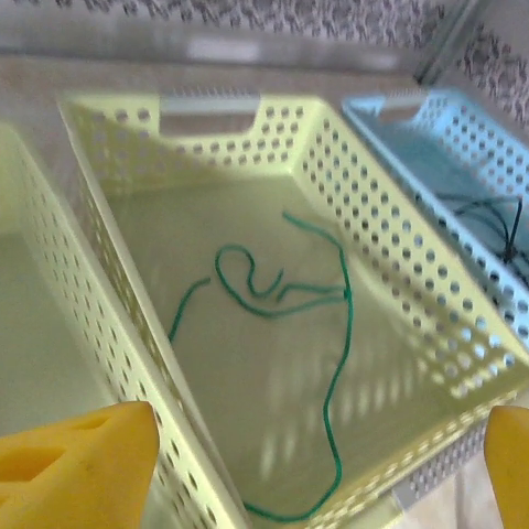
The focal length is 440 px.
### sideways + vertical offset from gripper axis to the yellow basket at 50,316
It's 16.2 cm to the left and 6.7 cm down in the gripper's frame.

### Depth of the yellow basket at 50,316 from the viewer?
Close to 25.7 cm.

